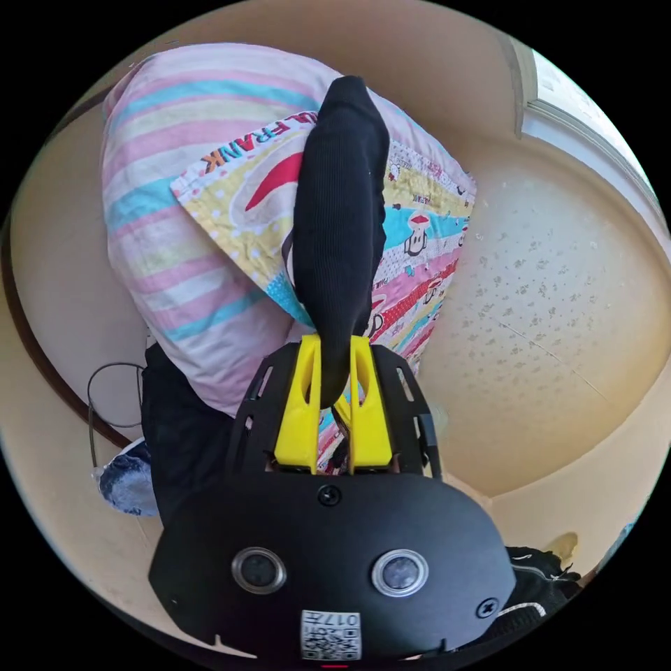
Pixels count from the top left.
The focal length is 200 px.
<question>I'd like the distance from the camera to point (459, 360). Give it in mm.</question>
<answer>around 1809 mm</answer>
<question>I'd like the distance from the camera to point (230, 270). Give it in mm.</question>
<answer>around 253 mm</answer>
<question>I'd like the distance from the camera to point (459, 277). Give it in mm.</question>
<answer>around 1443 mm</answer>
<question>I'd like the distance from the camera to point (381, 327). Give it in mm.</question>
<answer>around 802 mm</answer>
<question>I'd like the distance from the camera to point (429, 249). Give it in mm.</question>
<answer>around 826 mm</answer>
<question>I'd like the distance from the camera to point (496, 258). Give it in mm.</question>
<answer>around 1148 mm</answer>
